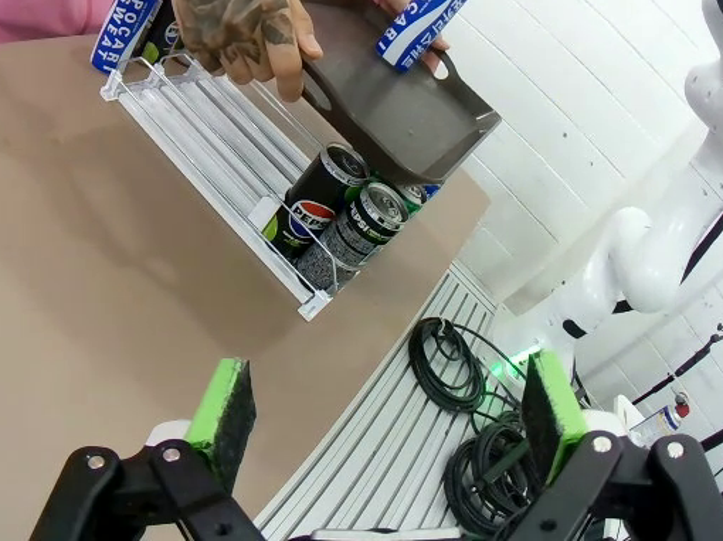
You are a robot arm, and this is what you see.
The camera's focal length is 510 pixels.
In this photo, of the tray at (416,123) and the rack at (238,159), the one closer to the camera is the tray.
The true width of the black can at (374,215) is 0.049 m.
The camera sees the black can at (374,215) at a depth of 0.487 m.
